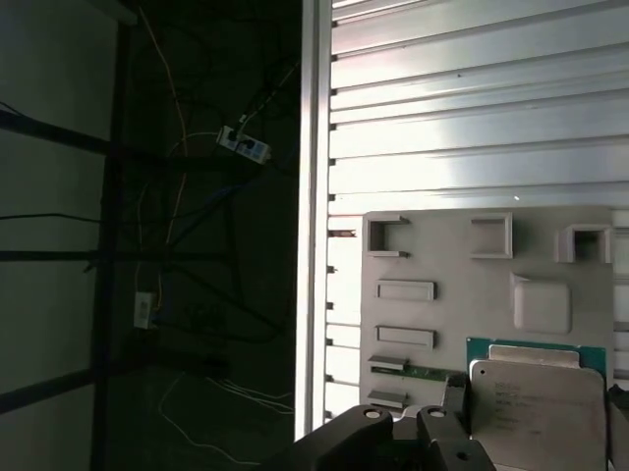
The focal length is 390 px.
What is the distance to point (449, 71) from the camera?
1.168 ft

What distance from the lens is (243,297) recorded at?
129.0 centimetres

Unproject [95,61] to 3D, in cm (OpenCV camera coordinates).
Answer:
(-80.9, -67.9, 143.7)

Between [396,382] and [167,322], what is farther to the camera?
[167,322]

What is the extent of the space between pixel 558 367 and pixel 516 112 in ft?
0.880

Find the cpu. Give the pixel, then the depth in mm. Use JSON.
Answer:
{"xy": [536, 406], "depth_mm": 136}

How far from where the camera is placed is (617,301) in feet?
1.000

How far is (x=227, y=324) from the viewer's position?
51.47 inches

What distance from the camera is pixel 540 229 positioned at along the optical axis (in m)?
0.321

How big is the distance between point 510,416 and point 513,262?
0.216 m

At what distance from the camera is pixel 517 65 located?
1.104ft

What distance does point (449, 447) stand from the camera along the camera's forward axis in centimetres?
9.5

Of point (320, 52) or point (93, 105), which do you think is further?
point (93, 105)

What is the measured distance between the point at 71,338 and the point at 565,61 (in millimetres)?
1657

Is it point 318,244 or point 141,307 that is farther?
point 141,307

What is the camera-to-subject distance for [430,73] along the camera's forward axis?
36.1 centimetres

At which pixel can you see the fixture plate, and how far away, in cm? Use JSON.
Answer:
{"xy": [442, 266], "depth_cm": 34.4}

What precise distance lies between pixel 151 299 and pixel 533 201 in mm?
1354

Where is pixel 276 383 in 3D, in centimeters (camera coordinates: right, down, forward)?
(-11.4, 44.6, 123.5)
